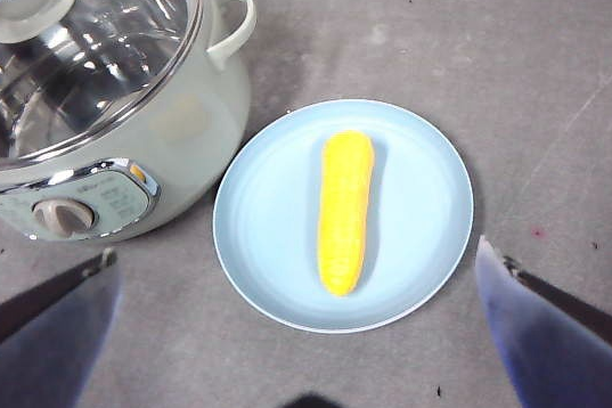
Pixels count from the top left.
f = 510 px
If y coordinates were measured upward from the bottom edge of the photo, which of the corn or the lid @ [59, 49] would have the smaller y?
the corn

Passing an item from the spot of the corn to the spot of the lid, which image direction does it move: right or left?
left

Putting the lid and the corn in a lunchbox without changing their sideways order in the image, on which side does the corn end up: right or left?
right

